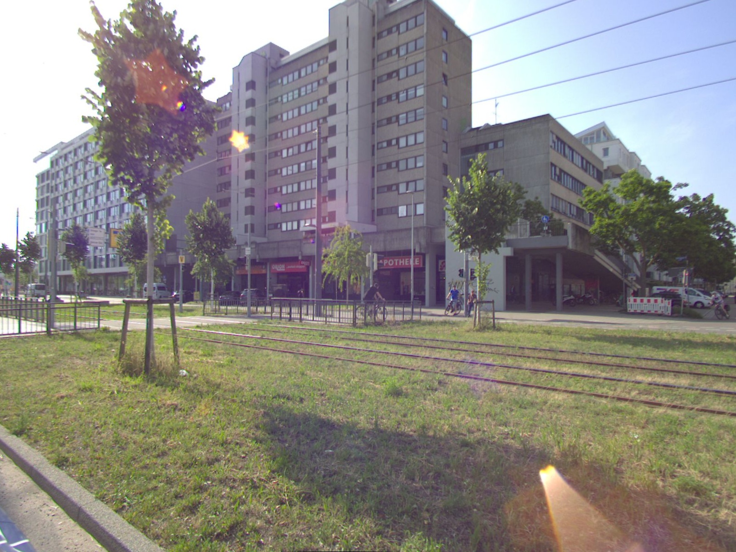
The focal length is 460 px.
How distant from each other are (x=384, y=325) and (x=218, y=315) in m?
10.6

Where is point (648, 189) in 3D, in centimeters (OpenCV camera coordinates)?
(1871, -563, 3161)

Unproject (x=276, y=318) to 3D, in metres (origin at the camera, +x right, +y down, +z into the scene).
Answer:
(-4.58, 2.03, 22.65)

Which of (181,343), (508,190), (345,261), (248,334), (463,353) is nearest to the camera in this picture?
(463,353)

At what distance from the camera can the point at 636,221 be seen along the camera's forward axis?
30.7 meters

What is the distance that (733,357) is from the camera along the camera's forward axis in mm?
10253

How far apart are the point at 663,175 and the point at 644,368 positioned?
3069 centimetres

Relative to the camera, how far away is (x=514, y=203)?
16590mm

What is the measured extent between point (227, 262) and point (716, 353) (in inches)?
1783

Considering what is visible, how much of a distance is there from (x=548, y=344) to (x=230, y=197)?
225 ft

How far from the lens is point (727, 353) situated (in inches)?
431

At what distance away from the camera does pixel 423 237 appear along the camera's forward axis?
38.7 metres

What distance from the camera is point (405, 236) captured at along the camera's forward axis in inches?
1565

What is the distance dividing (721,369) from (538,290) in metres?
42.4

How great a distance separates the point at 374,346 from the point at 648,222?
2771 centimetres

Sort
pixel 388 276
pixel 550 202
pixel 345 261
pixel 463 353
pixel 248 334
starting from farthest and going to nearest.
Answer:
pixel 550 202
pixel 388 276
pixel 345 261
pixel 248 334
pixel 463 353

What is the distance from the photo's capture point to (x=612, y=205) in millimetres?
30919

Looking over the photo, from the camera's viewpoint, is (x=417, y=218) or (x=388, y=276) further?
(x=417, y=218)

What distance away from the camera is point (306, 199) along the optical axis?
66.2 m

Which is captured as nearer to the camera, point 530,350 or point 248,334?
point 530,350

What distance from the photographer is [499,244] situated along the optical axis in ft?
55.6

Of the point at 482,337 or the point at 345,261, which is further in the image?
the point at 345,261

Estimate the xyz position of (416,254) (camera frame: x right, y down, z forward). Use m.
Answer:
(4.93, -2.19, 47.60)
